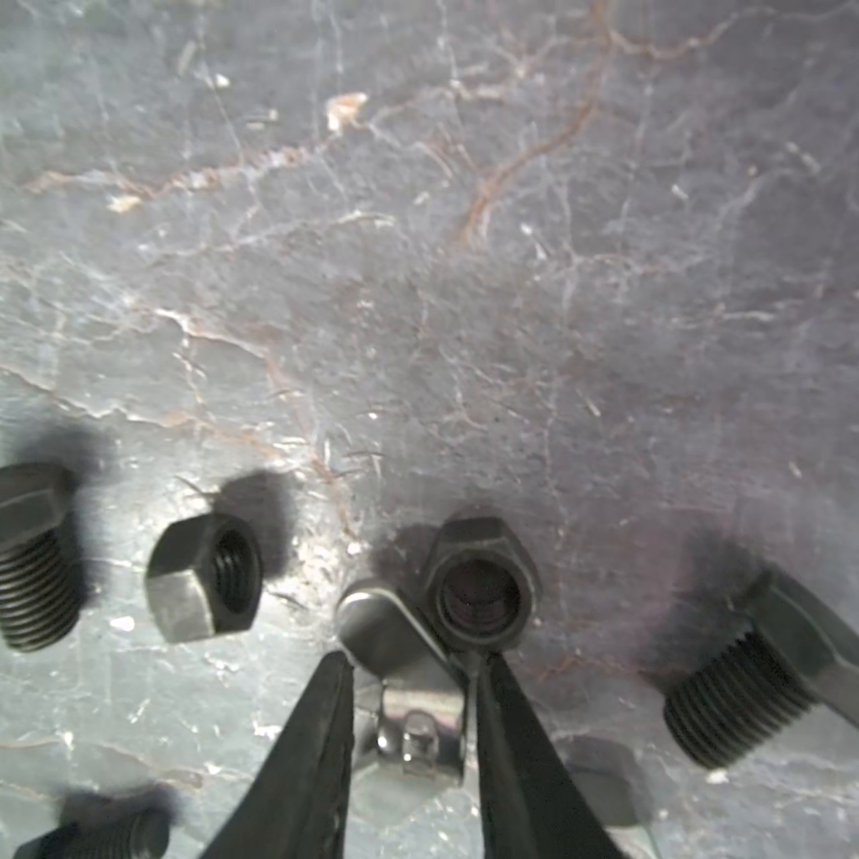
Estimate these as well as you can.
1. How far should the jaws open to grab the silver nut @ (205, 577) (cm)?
About 2.2 cm across.
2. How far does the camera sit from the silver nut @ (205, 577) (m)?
Close to 0.084 m.
